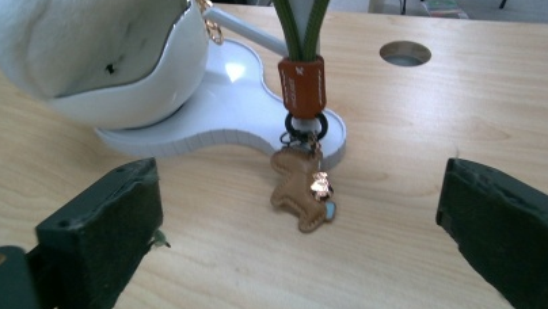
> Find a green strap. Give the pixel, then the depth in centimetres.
<318, 19>, 14.6cm
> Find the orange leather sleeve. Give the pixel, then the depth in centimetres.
<300, 86>, 16.5cm
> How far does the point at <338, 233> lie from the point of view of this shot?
Approx. 18.0cm
